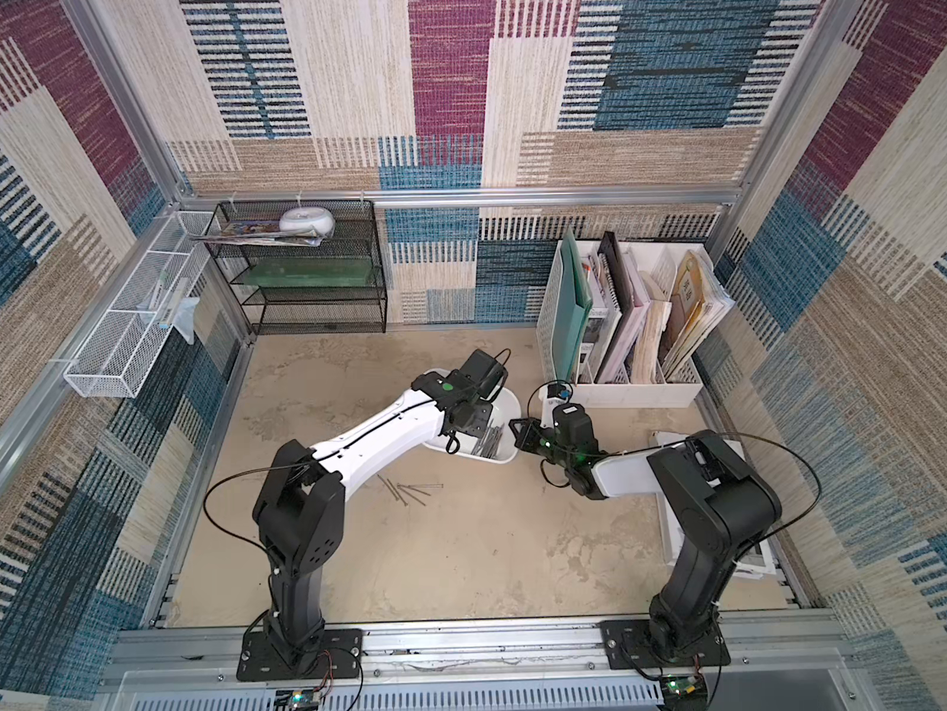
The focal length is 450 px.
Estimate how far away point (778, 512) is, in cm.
50.8
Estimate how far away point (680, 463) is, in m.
0.536
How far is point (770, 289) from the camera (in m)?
0.907
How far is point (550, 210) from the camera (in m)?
1.012
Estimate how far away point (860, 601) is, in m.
0.731
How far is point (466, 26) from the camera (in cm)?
73.0
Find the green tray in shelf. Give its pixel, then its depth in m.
(312, 274), 0.963 m
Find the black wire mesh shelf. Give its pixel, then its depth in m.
(293, 267), 1.089 m
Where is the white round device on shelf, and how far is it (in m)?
(316, 220), 0.899 m
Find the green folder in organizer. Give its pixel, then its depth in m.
(572, 306), 0.835 m
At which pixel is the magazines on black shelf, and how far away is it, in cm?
(308, 228), 80.4 cm
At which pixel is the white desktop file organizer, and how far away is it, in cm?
(622, 325), 86.9 cm
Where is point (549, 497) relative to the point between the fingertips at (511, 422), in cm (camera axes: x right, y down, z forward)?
7.1, 14.7, -5.6
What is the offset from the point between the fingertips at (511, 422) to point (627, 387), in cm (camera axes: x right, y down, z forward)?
25.9, -7.6, 1.3
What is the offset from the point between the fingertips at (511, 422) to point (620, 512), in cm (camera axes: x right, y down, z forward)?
21.1, 17.2, -7.3
